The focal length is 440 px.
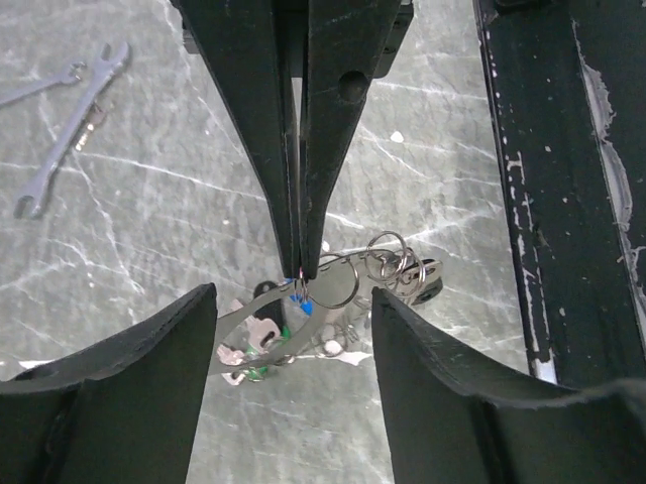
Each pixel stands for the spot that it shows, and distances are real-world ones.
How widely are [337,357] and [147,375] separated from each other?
23.8cm

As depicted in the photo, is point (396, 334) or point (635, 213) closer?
point (396, 334)

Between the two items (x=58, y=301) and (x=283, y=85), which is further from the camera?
(x=58, y=301)

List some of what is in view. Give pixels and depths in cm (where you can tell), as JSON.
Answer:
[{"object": "keyring", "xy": [356, 289]}, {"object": "keys", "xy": [261, 331], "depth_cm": 32.3}]

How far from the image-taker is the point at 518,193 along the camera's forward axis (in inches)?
12.37

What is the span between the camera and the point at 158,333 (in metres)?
0.099

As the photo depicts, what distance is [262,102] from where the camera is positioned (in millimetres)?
115

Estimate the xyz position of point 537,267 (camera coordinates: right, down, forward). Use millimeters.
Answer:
(144, 17, 295)

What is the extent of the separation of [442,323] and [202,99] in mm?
311

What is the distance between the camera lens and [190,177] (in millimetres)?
403

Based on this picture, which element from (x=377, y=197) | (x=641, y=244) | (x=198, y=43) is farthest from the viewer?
(x=377, y=197)

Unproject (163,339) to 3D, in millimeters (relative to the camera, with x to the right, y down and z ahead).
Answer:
(-36, 22, 96)

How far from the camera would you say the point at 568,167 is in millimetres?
309

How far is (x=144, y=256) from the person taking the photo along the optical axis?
390 millimetres

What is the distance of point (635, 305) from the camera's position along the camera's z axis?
0.271m

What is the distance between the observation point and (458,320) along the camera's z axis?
300mm

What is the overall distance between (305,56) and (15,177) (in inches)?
19.65

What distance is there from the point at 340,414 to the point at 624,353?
181mm
